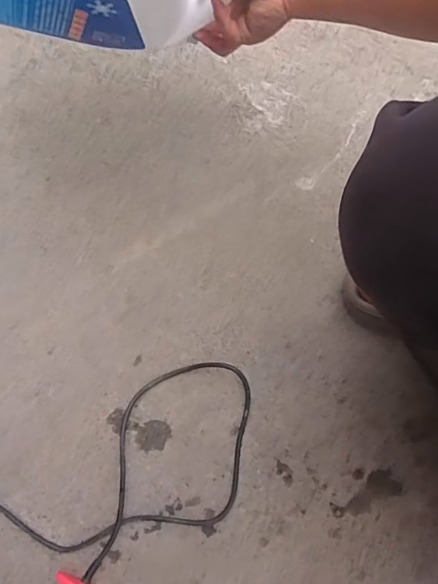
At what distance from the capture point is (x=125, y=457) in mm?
586

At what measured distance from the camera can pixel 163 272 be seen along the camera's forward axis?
0.65 metres

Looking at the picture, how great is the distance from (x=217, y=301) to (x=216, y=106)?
295 mm

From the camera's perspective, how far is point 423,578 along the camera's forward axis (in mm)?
548

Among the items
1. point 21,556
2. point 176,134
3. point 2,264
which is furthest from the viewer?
point 176,134

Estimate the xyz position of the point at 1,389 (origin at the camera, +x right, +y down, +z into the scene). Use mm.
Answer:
(-283, 128, 600)

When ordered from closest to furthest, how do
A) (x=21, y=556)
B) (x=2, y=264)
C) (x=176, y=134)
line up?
(x=21, y=556) < (x=2, y=264) < (x=176, y=134)

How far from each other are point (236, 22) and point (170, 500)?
555 mm

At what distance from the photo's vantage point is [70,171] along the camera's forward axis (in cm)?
68.7

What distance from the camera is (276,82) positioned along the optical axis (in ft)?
2.42

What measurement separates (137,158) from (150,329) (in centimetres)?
24.8

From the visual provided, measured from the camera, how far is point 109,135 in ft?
2.29

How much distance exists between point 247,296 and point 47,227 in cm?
29.2

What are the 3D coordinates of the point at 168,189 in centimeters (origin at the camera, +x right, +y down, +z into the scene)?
(-7.3, -14.1, 67.9)

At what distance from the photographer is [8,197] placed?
0.67 metres

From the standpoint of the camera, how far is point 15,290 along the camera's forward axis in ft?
2.09

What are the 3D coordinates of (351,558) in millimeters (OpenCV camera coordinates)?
(155, 317, 552)

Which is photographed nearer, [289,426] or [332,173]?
[289,426]

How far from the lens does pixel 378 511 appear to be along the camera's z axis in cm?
56.7

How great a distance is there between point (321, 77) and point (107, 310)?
0.47m

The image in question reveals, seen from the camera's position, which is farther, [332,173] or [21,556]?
[332,173]

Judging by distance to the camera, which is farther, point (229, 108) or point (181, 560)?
point (229, 108)

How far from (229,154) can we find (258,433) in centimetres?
39.2
